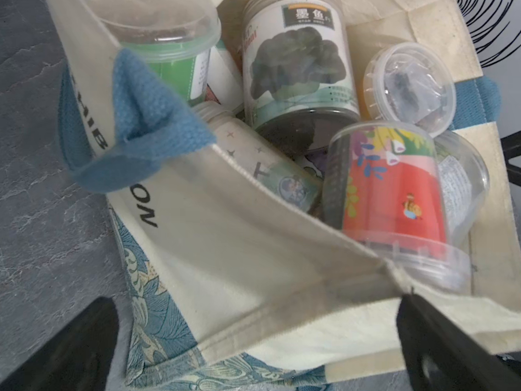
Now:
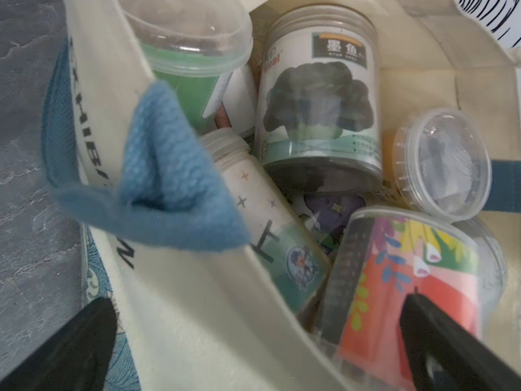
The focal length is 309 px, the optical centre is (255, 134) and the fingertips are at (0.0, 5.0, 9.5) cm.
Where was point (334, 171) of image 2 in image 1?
[317, 121]
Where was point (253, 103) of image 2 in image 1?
[239, 83]
